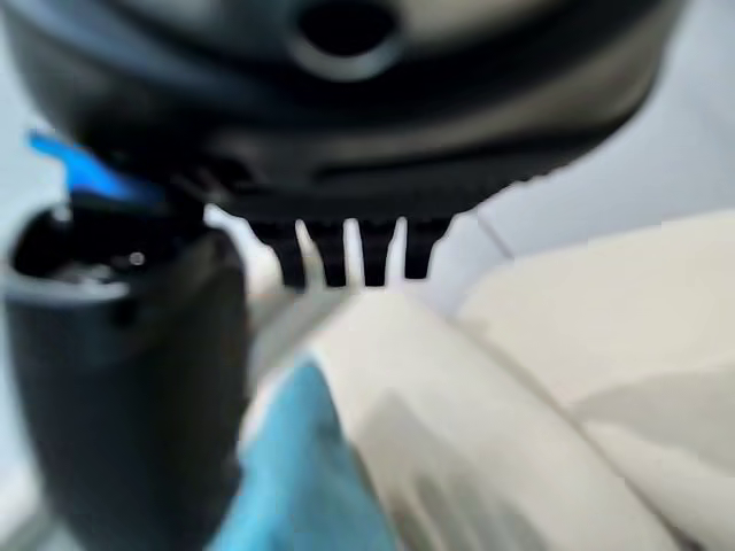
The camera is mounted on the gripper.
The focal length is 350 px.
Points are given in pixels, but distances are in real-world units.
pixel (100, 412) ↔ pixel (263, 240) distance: 6 cm
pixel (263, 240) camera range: 10 cm
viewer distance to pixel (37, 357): 8 cm
